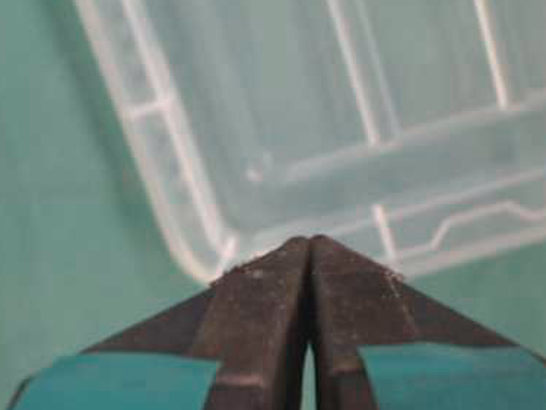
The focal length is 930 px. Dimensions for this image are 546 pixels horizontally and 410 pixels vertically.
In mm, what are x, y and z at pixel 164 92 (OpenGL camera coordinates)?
(-35, 36, -297)

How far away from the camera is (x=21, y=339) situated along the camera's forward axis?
0.324 m

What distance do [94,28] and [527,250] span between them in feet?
0.531

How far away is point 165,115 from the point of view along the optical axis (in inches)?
11.77

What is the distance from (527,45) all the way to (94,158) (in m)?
0.145

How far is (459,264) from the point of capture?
319mm

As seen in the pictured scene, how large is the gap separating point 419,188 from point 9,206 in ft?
0.447

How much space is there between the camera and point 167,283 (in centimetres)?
31.8

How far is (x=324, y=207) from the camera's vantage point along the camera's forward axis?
0.309 metres

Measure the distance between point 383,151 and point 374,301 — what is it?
0.199 meters

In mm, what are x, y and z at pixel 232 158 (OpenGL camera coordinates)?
(-13, 15, -303)

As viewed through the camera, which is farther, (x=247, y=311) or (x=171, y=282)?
(x=171, y=282)

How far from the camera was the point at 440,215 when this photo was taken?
0.310m

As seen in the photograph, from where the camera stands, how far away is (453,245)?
312mm

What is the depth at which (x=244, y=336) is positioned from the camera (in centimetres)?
9.8

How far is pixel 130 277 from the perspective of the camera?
31.8 cm

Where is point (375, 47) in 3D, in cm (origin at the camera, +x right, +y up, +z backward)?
(3.3, 5.0, -29.5)

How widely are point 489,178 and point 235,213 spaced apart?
0.085 m

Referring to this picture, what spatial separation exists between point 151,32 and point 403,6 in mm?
79

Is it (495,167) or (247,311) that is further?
(495,167)
